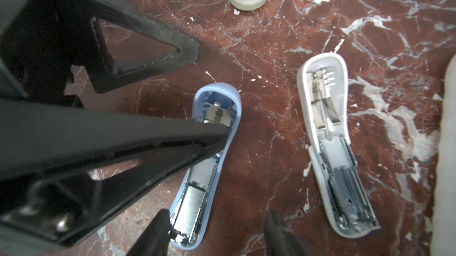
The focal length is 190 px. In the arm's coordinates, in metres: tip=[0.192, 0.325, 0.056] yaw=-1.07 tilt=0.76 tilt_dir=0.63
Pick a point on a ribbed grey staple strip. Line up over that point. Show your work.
Ribbed grey staple strip: at (193, 200)
Spot straight below the gripper: (220, 202)
Gap right in the picture: about -0.017 m
Gap up in the picture: about 0.004 m
Picture right, in the arm's axes = (cos(yaw), sin(yaw)) = (cos(-1.07), sin(-1.07)) = (0.480, -0.877)
Picture up, in the arm's axes = (-sin(yaw), cos(yaw)) = (0.877, 0.480)
Move = gap right * picture right + gap up * picture up = -0.017 * (0.480, -0.877) + 0.004 * (0.877, 0.480) = (-0.005, 0.017) m
Goal = tip + move = (0.192, 0.325) + (-0.005, 0.017) = (0.187, 0.342) m
Distance to move = sqrt((-0.005)^2 + 0.017^2) = 0.018 m
Lined up before the move (within 0.02 m)? 0.018 < 0.02, so yes
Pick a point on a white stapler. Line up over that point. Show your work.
White stapler: at (333, 150)
Spot straight below the gripper: (220, 202)
Gap right in the picture: about 0.077 m
Gap up in the picture: about 0.033 m
Picture right, in the arm's axes = (cos(yaw), sin(yaw)) = (cos(-1.07), sin(-1.07)) = (0.480, -0.877)
Picture up, in the arm's axes = (-sin(yaw), cos(yaw)) = (0.877, 0.480)
Move = gap right * picture right + gap up * picture up = 0.077 * (0.480, -0.877) + 0.033 * (0.877, 0.480) = (0.066, -0.052) m
Goal = tip + move = (0.192, 0.325) + (0.066, -0.052) = (0.258, 0.273) m
Distance to move = sqrt(0.066^2 + (-0.052)^2) = 0.084 m
Lined up before the move (within 0.02 m)? 0.084 >= 0.02, so no
